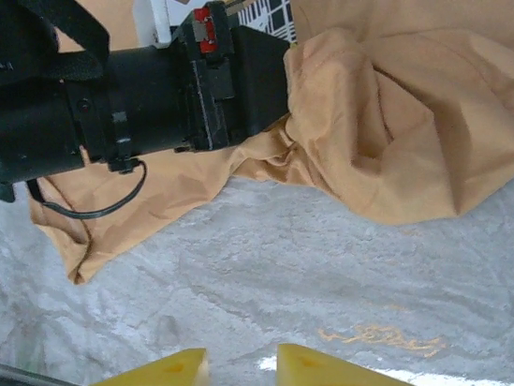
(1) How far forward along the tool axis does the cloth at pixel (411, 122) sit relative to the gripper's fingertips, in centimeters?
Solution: 14.4
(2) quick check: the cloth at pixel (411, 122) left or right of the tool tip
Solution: right
